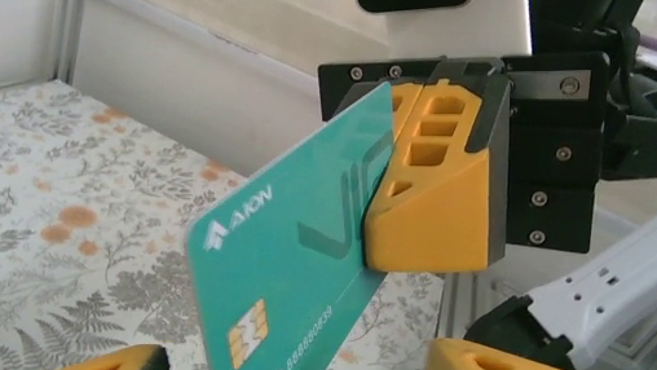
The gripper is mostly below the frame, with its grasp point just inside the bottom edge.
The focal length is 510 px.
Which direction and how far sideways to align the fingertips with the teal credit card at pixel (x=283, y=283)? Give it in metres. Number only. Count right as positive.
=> -0.002
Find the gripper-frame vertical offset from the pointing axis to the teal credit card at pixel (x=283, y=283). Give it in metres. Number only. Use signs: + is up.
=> 0.016
